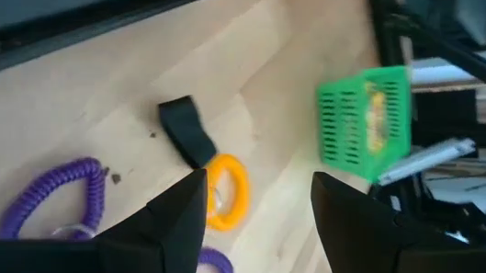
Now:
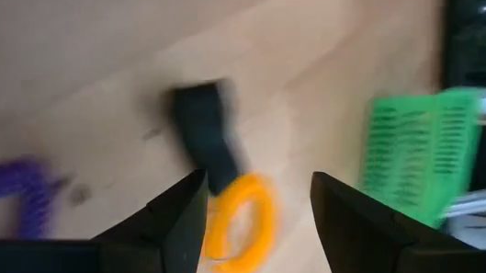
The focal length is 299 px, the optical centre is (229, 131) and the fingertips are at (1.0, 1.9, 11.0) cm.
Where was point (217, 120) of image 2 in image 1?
[196, 120]
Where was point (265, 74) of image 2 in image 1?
[224, 84]
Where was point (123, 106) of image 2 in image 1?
[131, 119]
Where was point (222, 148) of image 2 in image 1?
[204, 139]
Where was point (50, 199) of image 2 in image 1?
[102, 179]
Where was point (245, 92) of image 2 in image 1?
[210, 98]
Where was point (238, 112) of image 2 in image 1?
[208, 113]
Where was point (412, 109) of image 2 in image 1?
[347, 90]
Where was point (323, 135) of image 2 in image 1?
[279, 119]
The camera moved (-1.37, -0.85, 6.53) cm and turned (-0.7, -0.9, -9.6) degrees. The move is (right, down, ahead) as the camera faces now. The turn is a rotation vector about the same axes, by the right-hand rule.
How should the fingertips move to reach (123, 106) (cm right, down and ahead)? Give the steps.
Same point in image 1: (131, 119)
Lens distortion: small, but there's too little parallax to triangulate reliably
Depth by eye ≈ 10.5 cm
Right of the camera = (x − centre x) × depth / focal length = (123 − 229) × 10.5 / 299 = -3.7 cm
Down from the camera = (y − centre y) × depth / focal length = (106 − 131) × 10.5 / 299 = -0.9 cm
From the fingertips = (right, down, depth) − fingertips = (-3.7, -0.9, 10.5) − (1.0, 1.9, 11.0) = (-4.7, -2.8, -0.5) cm
If I closed now, would that point be between the fingertips? no
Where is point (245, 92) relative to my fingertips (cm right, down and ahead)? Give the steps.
Same point in image 1: (210, 98)
Lens distortion: small, but there's too little parallax to triangulate reliably
Depth by eye ≈ 14.6 cm
Right of the camera = (x − centre x) × depth / focal length = (245 − 229) × 14.6 / 299 = 0.8 cm
Down from the camera = (y − centre y) × depth / focal length = (92 − 131) × 14.6 / 299 = -1.9 cm
From the fingertips = (right, down, depth) − fingertips = (0.8, -1.9, 14.6) − (1.0, 1.9, 11.0) = (-0.2, -3.8, 3.6) cm
If I closed now, would that point be between the fingertips? no
